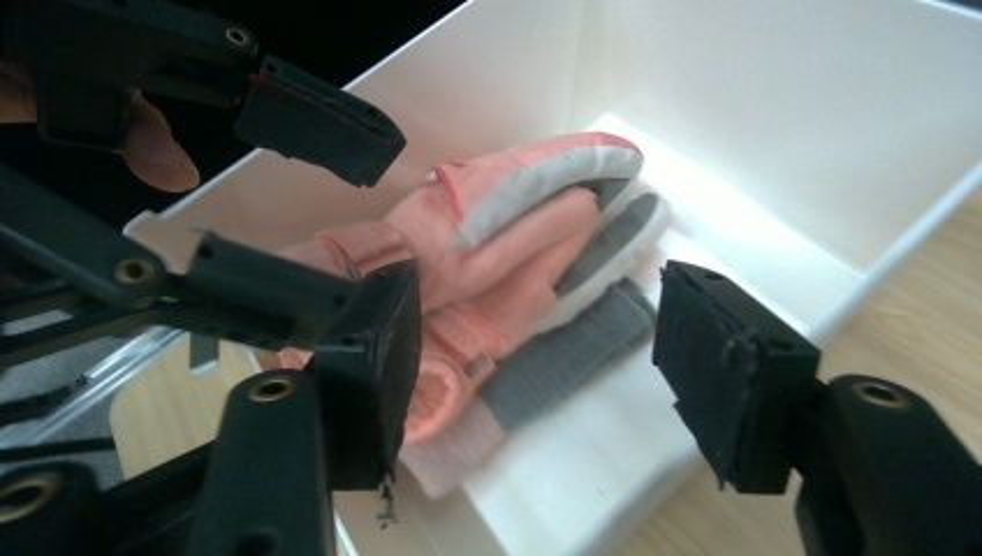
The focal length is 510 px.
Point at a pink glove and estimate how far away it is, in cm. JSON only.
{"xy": [475, 330], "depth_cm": 24.3}
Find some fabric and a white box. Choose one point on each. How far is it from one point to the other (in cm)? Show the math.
Fabric: at (568, 355), depth: about 28.3 cm
White box: at (795, 107), depth: about 24.6 cm
Offset across the image: about 16.6 cm
Depth offset = 28.3 - 24.6 = 3.7 cm
Straight-line distance = sqrt(offset across the image^2 + depth offset^2) = sqrt(16.6^2 + 3.7^2) = 17.0 cm
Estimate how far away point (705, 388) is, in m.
0.09
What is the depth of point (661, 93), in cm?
31.6
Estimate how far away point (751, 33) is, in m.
0.24
